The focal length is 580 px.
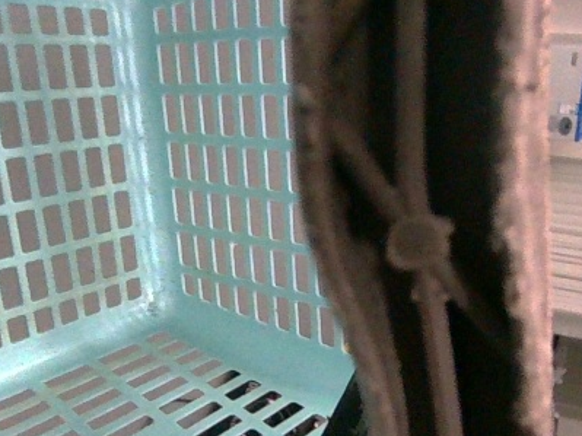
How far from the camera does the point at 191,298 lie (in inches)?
14.37

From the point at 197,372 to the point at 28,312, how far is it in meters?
0.095

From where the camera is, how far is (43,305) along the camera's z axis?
332mm

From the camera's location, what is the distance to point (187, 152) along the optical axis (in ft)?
1.103

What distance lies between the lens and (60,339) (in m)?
0.341

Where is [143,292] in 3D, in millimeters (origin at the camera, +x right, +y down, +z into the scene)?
(-91, 47, 374)

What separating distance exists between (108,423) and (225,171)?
141mm

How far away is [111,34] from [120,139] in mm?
57

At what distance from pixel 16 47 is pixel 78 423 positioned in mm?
186

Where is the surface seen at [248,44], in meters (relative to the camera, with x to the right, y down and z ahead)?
(-0.020, -0.084, 0.287)

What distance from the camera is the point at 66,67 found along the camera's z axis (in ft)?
1.034

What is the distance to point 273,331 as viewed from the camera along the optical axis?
0.323 m

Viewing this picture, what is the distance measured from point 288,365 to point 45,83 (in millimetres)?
192

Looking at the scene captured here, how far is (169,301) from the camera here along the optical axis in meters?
0.377

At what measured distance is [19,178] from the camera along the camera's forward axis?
31.1 centimetres

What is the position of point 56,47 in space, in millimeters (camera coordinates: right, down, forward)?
(-117, -86, 309)

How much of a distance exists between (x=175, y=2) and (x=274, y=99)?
0.257 ft

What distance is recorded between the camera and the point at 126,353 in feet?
1.153
